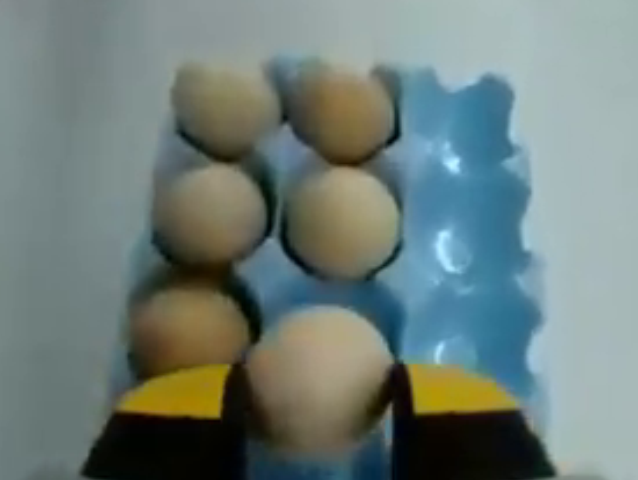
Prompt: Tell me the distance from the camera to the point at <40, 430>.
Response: I'd say 17.5 cm.

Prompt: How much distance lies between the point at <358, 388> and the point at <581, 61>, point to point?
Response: Somewhere around 22.4 cm.

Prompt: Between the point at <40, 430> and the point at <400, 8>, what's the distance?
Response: About 28.1 cm apart.

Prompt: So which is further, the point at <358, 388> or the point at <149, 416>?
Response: It would be the point at <358, 388>.

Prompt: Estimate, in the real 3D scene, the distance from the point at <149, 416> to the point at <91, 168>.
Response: They're about 16.9 cm apart.

